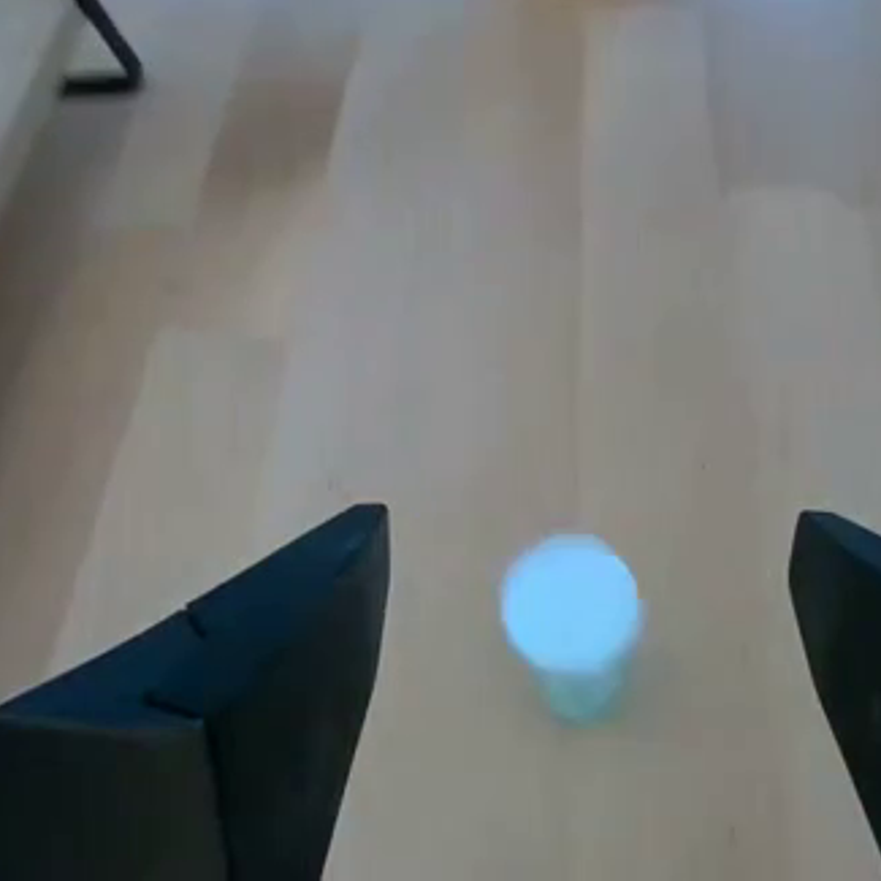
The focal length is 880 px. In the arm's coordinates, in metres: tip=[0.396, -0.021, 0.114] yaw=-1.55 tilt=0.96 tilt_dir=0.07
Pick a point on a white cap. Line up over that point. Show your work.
White cap: pixel (570, 592)
Spot straight below the gripper: (601, 768)
Offset right in the picture ≈ -0.005 m
Offset up in the picture ≈ 0.019 m
Picture right, in the arm's axes = (cos(yaw), sin(yaw)) = (cos(-1.55), sin(-1.55)) = (0.021, -1.000)
Picture up, in the arm's axes = (-sin(yaw), cos(yaw)) = (1.000, 0.021)
Move = offset right · picture right + offset up · picture up = -0.005 · (0.021, -1.000) + 0.019 · (1.000, 0.021) = (0.019, 0.005) m
New position = tip + move = (0.396, -0.021) + (0.019, 0.005) = (0.415, -0.016) m
Distance to move = √(0.019² + 0.005²) = 0.01965 m
Already lined up (within 0.02 m)? 0.01965 < 0.02, so yes
